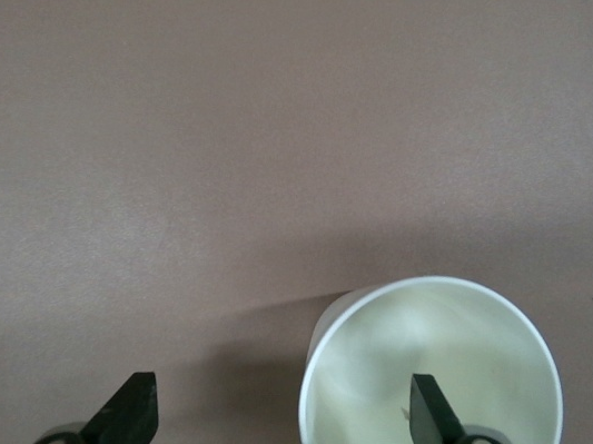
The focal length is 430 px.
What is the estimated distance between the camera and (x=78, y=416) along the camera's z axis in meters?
0.19

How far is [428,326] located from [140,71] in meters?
0.18

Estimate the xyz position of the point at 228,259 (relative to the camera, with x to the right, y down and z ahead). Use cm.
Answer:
(-3.2, 1.8, 20.2)

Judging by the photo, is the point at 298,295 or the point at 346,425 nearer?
the point at 346,425

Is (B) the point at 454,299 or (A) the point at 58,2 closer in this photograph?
(B) the point at 454,299

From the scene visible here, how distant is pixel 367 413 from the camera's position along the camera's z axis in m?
0.19

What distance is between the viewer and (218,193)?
0.670 ft

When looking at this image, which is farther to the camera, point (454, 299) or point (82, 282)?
point (82, 282)

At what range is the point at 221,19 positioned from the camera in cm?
21.0

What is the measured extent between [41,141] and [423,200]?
181 mm

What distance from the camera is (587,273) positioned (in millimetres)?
210

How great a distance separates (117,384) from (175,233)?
7.4 cm

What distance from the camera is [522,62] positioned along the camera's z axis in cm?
21.6

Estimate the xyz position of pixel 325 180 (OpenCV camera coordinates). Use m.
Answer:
(0.014, -0.020, 0.207)

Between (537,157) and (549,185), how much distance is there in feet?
0.05

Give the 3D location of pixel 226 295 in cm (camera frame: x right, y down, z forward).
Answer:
(-3.2, 3.4, 20.1)

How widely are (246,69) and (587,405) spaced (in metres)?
0.23

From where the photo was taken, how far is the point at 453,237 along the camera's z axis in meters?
0.21

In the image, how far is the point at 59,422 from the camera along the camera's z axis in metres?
0.19

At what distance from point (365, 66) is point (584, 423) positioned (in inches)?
8.15

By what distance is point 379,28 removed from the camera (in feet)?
0.70
